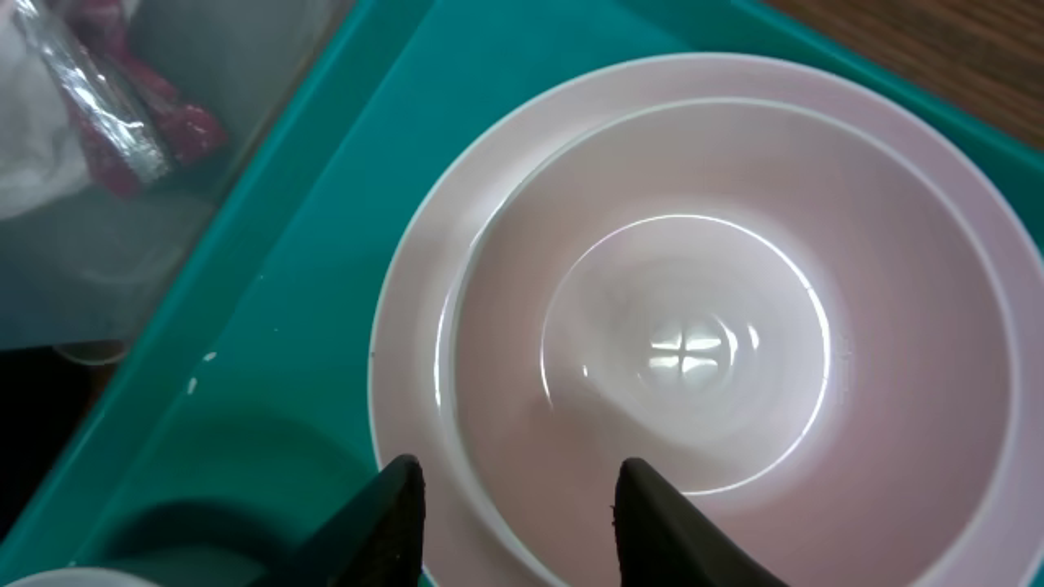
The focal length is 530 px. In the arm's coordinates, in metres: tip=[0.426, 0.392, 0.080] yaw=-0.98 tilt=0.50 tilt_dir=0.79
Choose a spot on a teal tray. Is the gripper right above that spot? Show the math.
Teal tray: pixel (279, 326)
Where the gripper would land: (542, 416)
Error right in the image: about -0.093 m
Error up in the image: about 0.028 m
Image right, in the arm's axes = (cos(yaw), sin(yaw)) = (cos(-0.98), sin(-0.98)) = (0.557, -0.830)
Image up, in the arm's axes = (-sin(yaw), cos(yaw)) = (0.830, 0.557)
Move = error right * image right + error up * image up = -0.093 * (0.557, -0.830) + 0.028 * (0.830, 0.557) = (-0.029, 0.093) m
Target = tip + move = (0.426, 0.392) + (-0.029, 0.093) = (0.397, 0.485) m
Length of the move = sqrt((-0.029)^2 + 0.093^2) = 0.097 m
Lined up (within 0.02 m)? 0.097 >= 0.02, so no
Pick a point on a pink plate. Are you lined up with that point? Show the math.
Pink plate: pixel (408, 353)
Where the gripper would land: (542, 416)
Error right in the image: about -0.042 m
Error up in the image: about 0.020 m
Image right, in the arm's axes = (cos(yaw), sin(yaw)) = (cos(-0.98), sin(-0.98)) = (0.557, -0.830)
Image up, in the arm's axes = (-sin(yaw), cos(yaw)) = (0.830, 0.557)
Move = error right * image right + error up * image up = -0.042 * (0.557, -0.830) + 0.020 * (0.830, 0.557) = (-0.007, 0.046) m
Target = tip + move = (0.426, 0.392) + (-0.007, 0.046) = (0.419, 0.438) m
Length of the move = sqrt((-0.007)^2 + 0.046^2) = 0.047 m
Lined up (within 0.02 m)? 0.047 >= 0.02, so no
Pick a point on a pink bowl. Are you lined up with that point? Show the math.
Pink bowl: pixel (685, 353)
Where the gripper would land: (542, 416)
Error right in the image: about 0.044 m
Error up in the image: about 0.021 m
Image right, in the arm's axes = (cos(yaw), sin(yaw)) = (cos(-0.98), sin(-0.98)) = (0.557, -0.830)
Image up, in the arm's axes = (-sin(yaw), cos(yaw)) = (0.830, 0.557)
Move = error right * image right + error up * image up = 0.044 * (0.557, -0.830) + 0.021 * (0.830, 0.557) = (0.042, -0.025) m
Target = tip + move = (0.426, 0.392) + (0.042, -0.025) = (0.468, 0.367) m
Length of the move = sqrt(0.042^2 + (-0.025)^2) = 0.049 m
Lined up (within 0.02 m)? 0.049 >= 0.02, so no
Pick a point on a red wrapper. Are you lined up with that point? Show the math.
Red wrapper: pixel (124, 113)
Where the gripper would land: (542, 416)
Error right in the image: about -0.133 m
Error up in the image: about 0.096 m
Image right, in the arm's axes = (cos(yaw), sin(yaw)) = (cos(-0.98), sin(-0.98)) = (0.557, -0.830)
Image up, in the arm's axes = (-sin(yaw), cos(yaw)) = (0.830, 0.557)
Move = error right * image right + error up * image up = -0.133 * (0.557, -0.830) + 0.096 * (0.830, 0.557) = (0.006, 0.164) m
Target = tip + move = (0.426, 0.392) + (0.006, 0.164) = (0.432, 0.556) m
Length of the move = sqrt(0.006^2 + 0.164^2) = 0.164 m
Lined up (within 0.02 m)? 0.164 >= 0.02, so no
